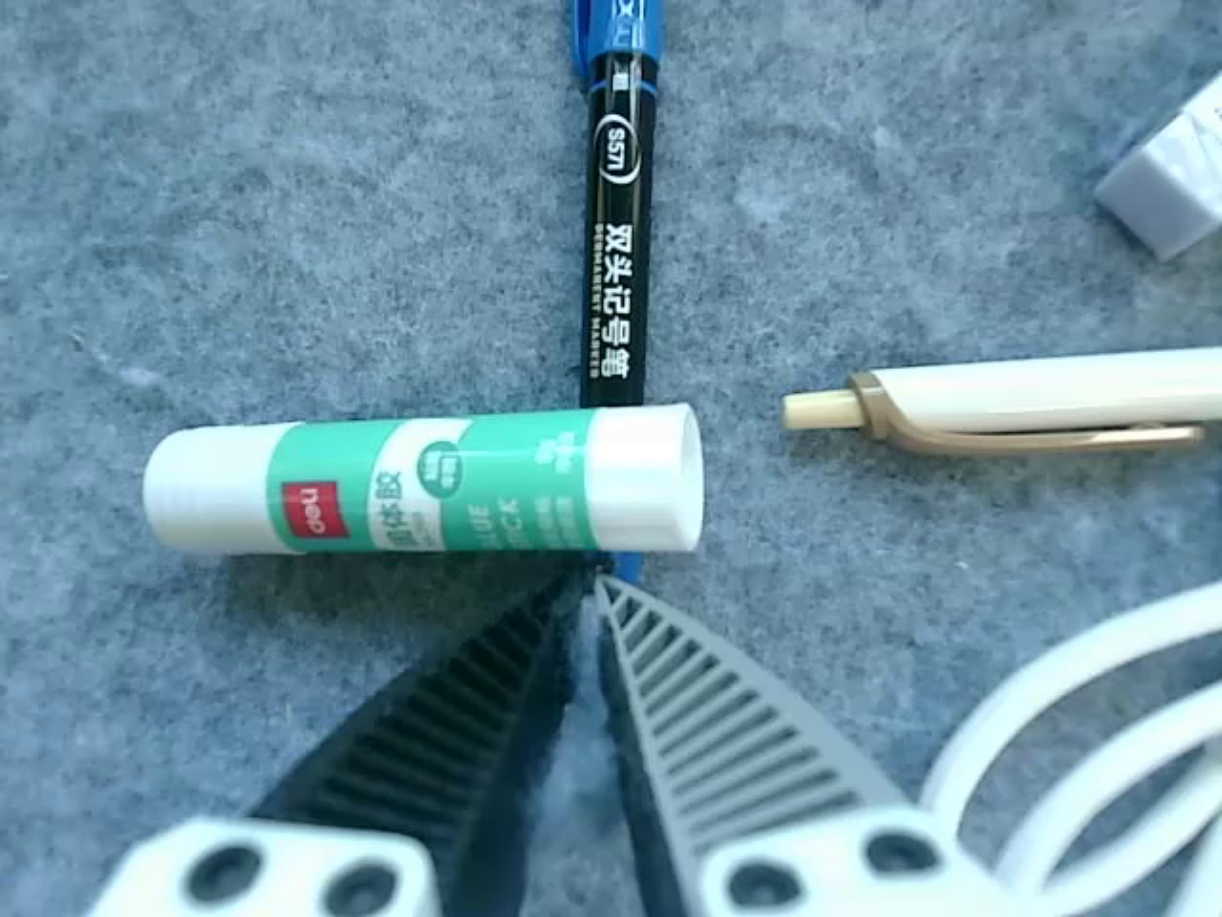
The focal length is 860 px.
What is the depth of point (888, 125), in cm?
14.1
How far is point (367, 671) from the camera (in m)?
0.141
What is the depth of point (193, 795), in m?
0.142
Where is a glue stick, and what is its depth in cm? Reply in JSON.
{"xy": [422, 490], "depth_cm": 11.8}
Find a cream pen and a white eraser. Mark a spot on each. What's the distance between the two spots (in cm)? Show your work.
Cream pen: pixel (1032, 405), depth ~ 12.7 cm
White eraser: pixel (1165, 182), depth ~ 12.8 cm
Difference in the image plane ~ 3.9 cm
Depth difference = 12.8 - 12.7 = 0.1 cm
Distance = sqrt(difference in the image plane**2 + depth difference**2) = sqrt(3.9**2 + 0.1**2) = 3.9 cm
